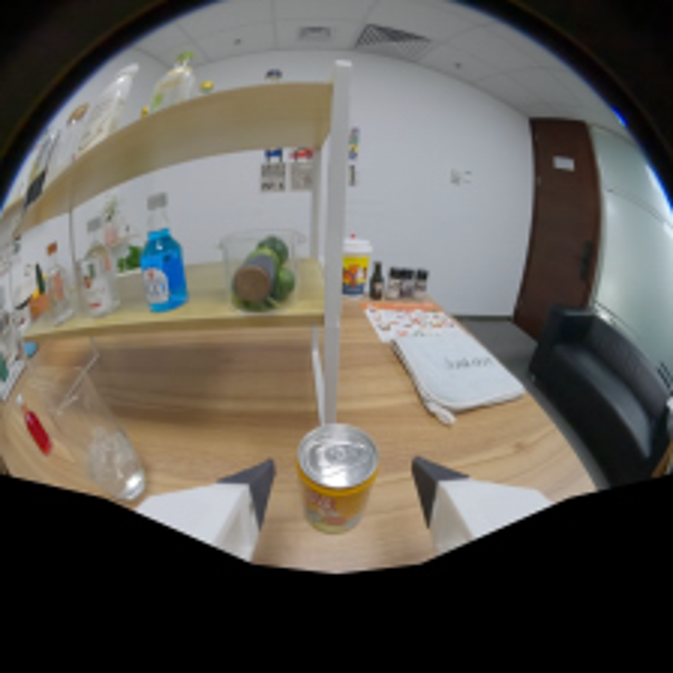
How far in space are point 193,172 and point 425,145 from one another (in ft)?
5.958

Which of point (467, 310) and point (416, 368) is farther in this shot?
point (467, 310)

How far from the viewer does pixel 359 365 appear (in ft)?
1.353

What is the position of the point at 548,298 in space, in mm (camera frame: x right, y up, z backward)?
(2088, 390, -1931)

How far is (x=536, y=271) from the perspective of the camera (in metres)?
2.050

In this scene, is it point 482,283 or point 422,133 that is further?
point 482,283

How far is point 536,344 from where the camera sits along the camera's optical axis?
2.093m

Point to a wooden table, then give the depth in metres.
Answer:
(226, 392), 0.340 metres

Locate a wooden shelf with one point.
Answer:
[196,133]

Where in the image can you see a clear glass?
[100, 446]

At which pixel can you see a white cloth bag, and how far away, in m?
(458, 371), 0.372 m

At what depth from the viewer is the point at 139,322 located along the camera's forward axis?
0.557 ft

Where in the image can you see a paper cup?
(356, 271)

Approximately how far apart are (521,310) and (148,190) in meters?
3.699

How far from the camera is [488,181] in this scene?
1.759 meters

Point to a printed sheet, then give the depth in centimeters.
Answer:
(410, 319), 57.1 centimeters

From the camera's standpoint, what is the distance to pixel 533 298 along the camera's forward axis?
2.145m

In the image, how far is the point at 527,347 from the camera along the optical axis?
6.645 ft

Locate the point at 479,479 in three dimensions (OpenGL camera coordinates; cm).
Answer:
(15.4, -15.3, -22.3)

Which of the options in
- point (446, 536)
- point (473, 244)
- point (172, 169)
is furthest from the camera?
point (473, 244)

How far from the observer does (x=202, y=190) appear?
1.548 m

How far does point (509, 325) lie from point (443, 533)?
2.997 meters

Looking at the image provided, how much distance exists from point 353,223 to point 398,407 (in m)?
1.805
